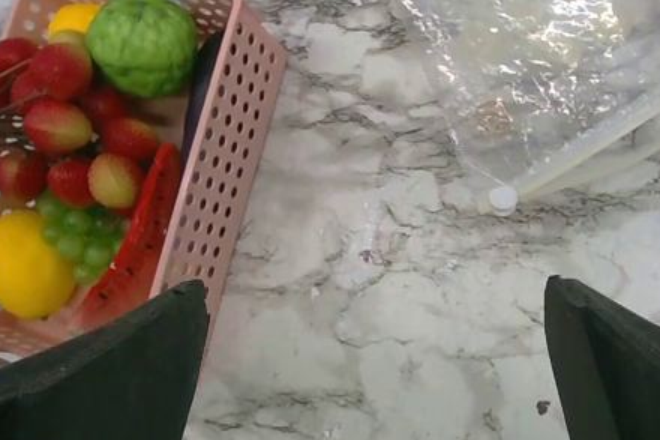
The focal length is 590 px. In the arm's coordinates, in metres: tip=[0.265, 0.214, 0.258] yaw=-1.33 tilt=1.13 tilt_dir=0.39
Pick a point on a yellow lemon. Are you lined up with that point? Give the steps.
Yellow lemon: pixel (26, 265)
Spot straight below the gripper: (512, 334)
Offset right in the picture: about -0.340 m
Offset up in the picture: about 0.055 m
Picture right, in the arm's axes = (cos(yaw), sin(yaw)) = (cos(-1.33), sin(-1.33)) = (0.238, -0.971)
Picture up, in the arm's axes = (-sin(yaw), cos(yaw)) = (0.971, 0.238)
Move = offset right * picture right + offset up * picture up = -0.340 * (0.238, -0.971) + 0.055 * (0.971, 0.238) = (-0.028, 0.343) m
Target = tip + move = (0.265, 0.214) + (-0.028, 0.343) = (0.237, 0.557) m
Distance to move = sqrt((-0.028)^2 + 0.343^2) = 0.344 m
Lined up (within 0.02 m)? 0.344 >= 0.02, so no
